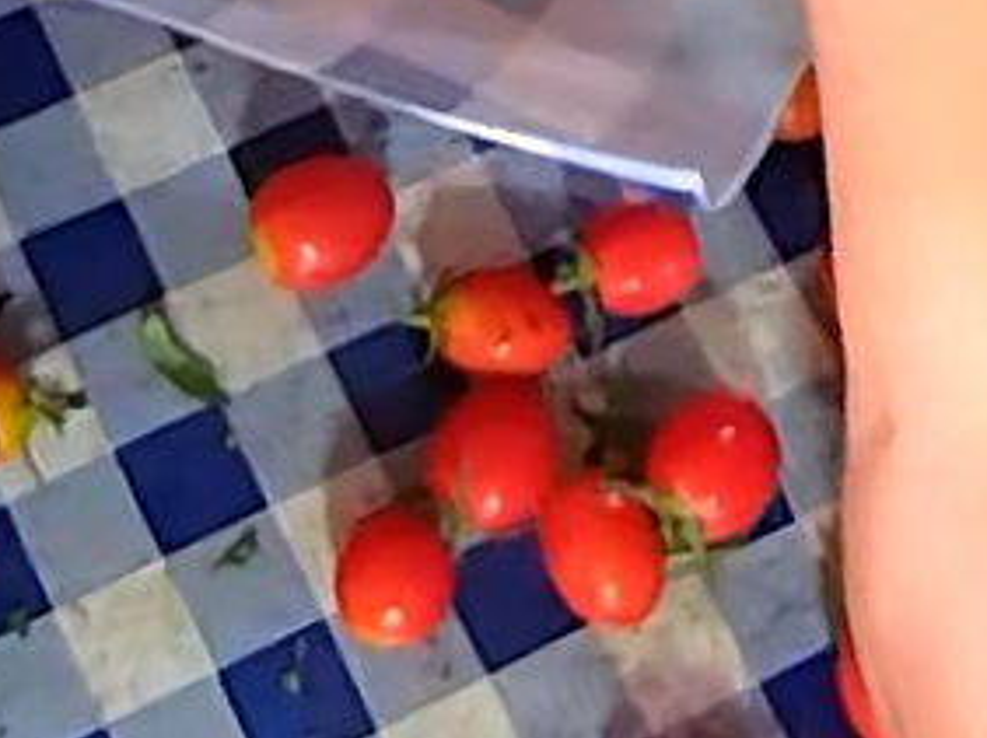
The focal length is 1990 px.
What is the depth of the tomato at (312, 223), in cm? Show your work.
Edge pixels: (248, 221), (394, 221)
Physical span ≈ 3.1 cm
Span in the image = 394 - 248 = 146 px
Distance from the camera = focal length · physical span / span in the image = 1990 · 3.1 / 146 = 42.3 cm
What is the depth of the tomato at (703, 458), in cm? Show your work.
Edge pixels: (711, 388), (711, 547)
Physical span ≈ 3.2 cm
Span in the image = 547 - 388 = 159 px
Distance from the camera = focal length · physical span / span in the image = 1990 · 3.2 / 159 = 40.1 cm
